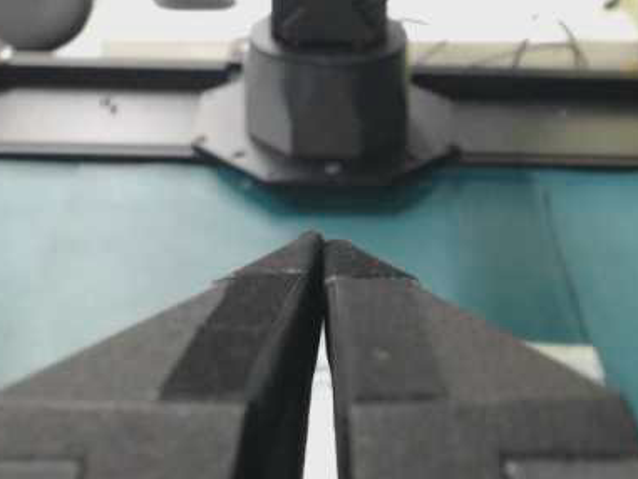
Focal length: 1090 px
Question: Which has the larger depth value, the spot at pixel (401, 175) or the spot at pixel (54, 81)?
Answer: spot at pixel (54, 81)

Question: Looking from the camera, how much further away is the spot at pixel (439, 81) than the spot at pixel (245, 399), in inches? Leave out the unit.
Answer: 31.4

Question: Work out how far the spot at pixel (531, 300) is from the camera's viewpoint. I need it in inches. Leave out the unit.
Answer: 26.1

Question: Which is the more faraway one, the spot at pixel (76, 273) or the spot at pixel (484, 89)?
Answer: spot at pixel (484, 89)

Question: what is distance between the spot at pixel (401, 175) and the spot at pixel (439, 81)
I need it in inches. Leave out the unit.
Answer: 7.2

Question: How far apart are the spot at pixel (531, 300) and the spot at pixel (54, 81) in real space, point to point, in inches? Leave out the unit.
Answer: 18.4

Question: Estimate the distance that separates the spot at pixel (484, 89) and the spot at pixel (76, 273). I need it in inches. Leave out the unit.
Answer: 15.8

